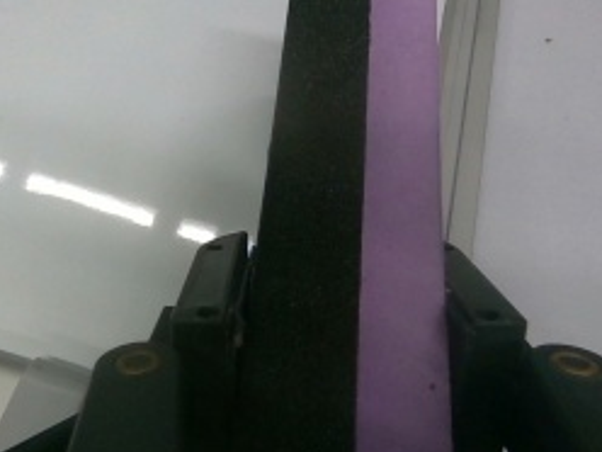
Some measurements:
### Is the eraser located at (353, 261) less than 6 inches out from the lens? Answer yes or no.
yes

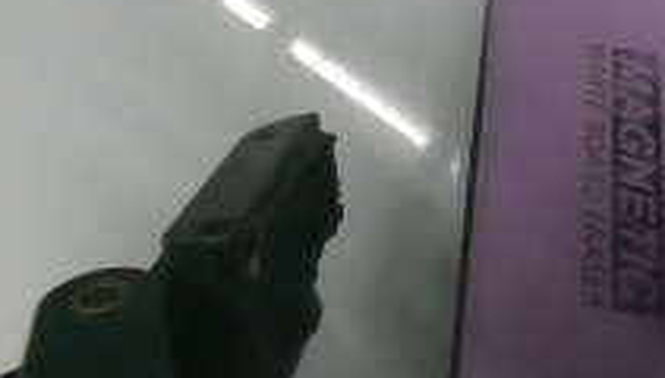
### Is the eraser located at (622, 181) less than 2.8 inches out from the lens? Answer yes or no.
no

